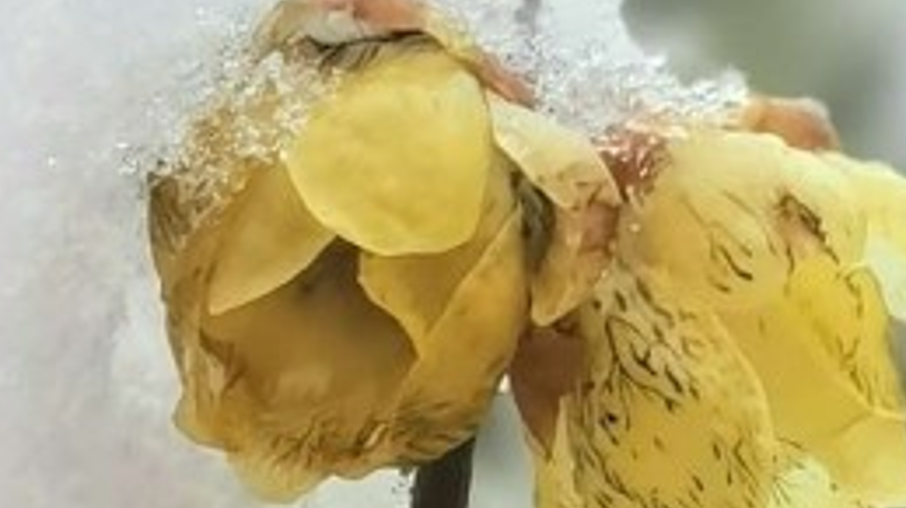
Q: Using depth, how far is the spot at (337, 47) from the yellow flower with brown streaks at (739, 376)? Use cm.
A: That's roughly 2.0 cm.
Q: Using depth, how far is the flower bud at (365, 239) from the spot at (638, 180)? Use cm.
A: That's roughly 1.4 cm.
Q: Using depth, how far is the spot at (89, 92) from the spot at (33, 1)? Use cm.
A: That's roughly 0.5 cm.
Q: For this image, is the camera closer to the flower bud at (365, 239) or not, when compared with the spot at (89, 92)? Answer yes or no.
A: Yes
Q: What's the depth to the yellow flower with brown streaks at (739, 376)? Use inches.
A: Approximately 5.9 in.
